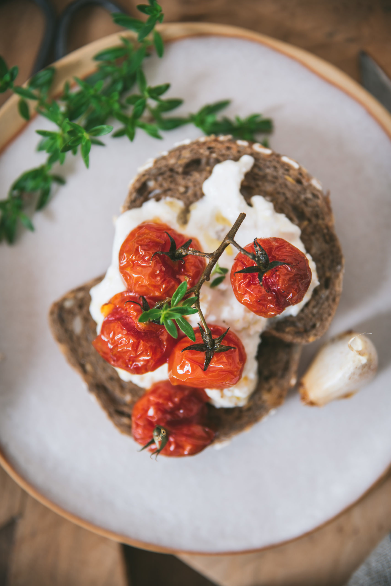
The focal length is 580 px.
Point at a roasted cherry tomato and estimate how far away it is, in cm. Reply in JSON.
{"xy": [157, 265], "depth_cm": 20.3}
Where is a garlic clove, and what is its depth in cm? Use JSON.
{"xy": [339, 369], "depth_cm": 25.1}
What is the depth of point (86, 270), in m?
0.28
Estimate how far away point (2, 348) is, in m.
0.28
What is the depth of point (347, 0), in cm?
27.4
